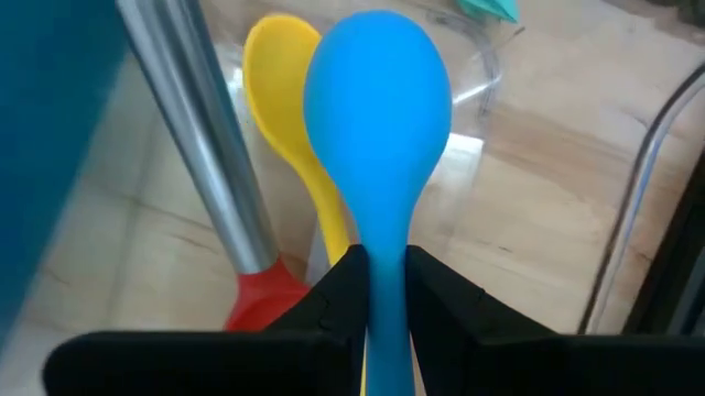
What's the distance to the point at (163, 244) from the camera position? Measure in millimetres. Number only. 165
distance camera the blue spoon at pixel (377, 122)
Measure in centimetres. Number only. 9.7
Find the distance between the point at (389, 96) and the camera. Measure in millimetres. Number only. 97
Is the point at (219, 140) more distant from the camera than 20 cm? No.
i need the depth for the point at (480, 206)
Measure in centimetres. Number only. 17.7
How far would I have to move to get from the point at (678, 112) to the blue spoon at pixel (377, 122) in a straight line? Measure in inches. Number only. 7.1
